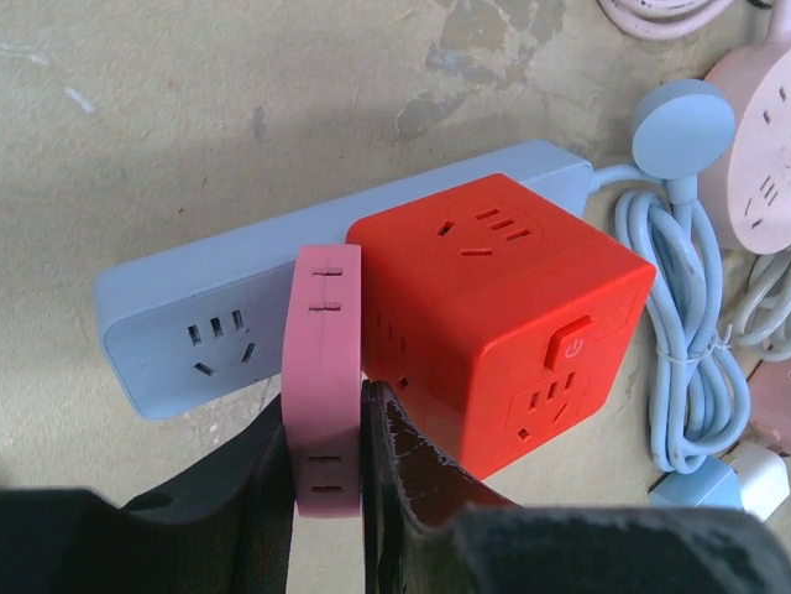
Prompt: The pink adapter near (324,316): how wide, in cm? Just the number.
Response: 1.6

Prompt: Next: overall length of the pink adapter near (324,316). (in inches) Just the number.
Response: 2.5

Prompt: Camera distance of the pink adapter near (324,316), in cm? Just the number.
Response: 11.7

